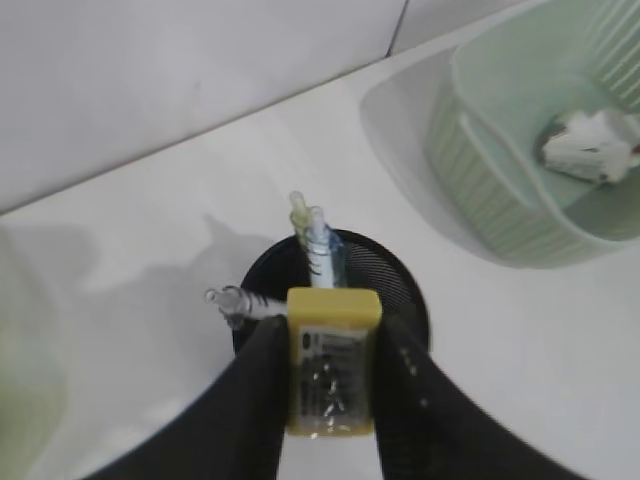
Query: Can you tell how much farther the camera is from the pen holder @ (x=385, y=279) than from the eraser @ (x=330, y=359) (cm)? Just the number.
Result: 11.7
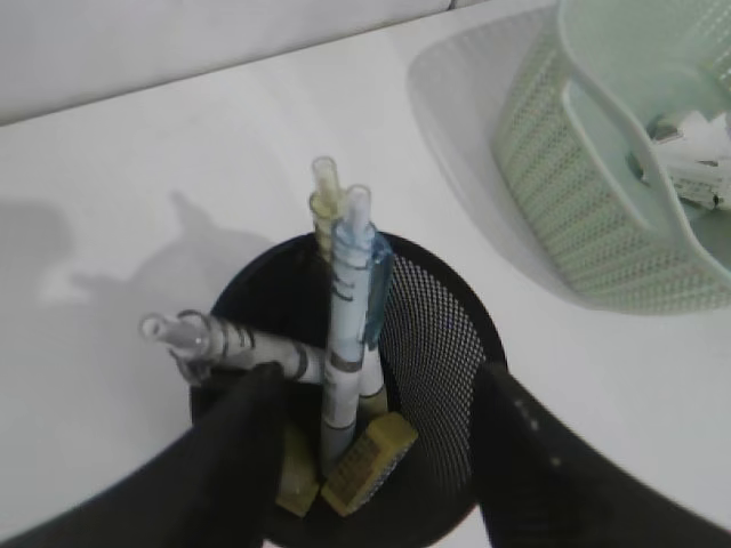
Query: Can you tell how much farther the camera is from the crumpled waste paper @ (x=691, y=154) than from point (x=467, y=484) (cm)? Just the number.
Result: 15.9
